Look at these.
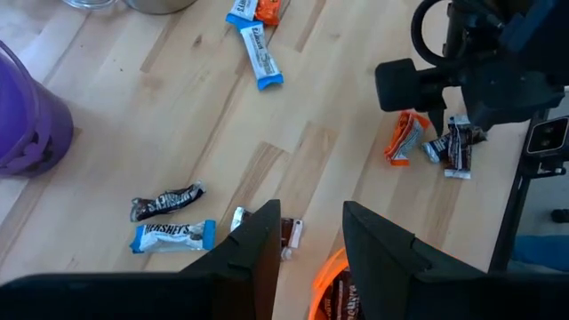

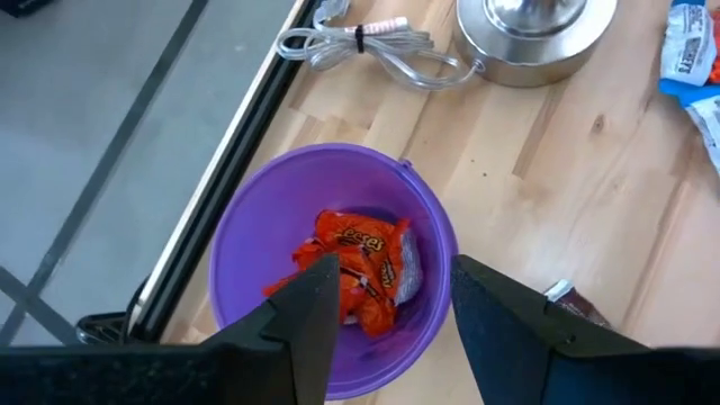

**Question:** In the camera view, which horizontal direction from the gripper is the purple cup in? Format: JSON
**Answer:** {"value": "left"}

